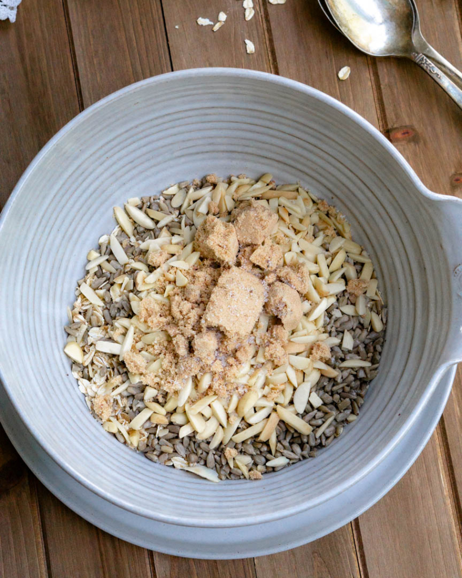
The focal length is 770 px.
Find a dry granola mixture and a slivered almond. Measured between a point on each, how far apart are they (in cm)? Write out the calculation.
Dry granola mixture: pixel (226, 327), depth ~ 33.1 cm
Slivered almond: pixel (294, 420), depth ~ 34.7 cm
Gap in the image plane ~ 5.3 cm
Depth gap = 34.7 - 33.1 = 1.6 cm
Straight-line distance = sqrt(gap in the image plane**2 + depth gap**2) = sqrt(5.3**2 + 1.6**2) = 5.5 cm
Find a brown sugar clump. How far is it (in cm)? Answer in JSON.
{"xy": [235, 302], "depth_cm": 33.1}
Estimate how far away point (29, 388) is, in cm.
32.2
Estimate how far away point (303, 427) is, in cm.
34.7
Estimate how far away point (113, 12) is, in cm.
37.1
